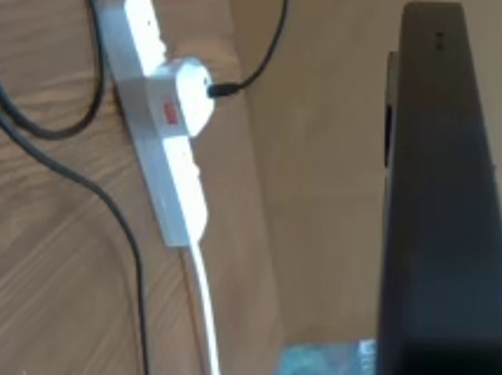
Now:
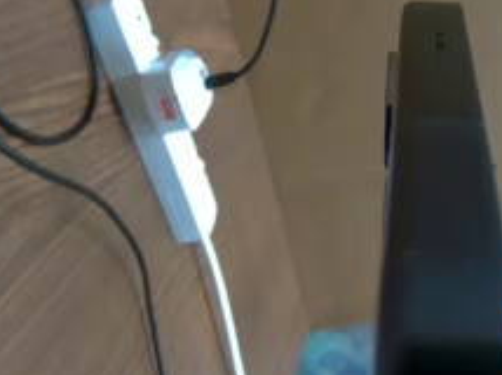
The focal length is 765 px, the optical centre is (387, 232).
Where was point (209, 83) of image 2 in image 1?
[212, 92]
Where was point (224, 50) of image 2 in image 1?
[225, 61]
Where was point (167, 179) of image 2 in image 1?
[162, 183]
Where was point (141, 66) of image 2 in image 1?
[147, 70]
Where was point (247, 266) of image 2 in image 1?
[231, 275]
